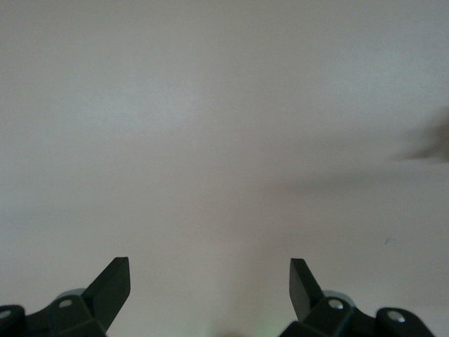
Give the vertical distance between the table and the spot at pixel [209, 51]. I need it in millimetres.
Measured up from the table, the spot at pixel [209, 51] is at 0 millimetres.
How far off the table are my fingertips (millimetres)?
To bring its tips level with the table, the hand must descend 451 millimetres.
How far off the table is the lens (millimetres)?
The lens's height over the table is 600 millimetres.
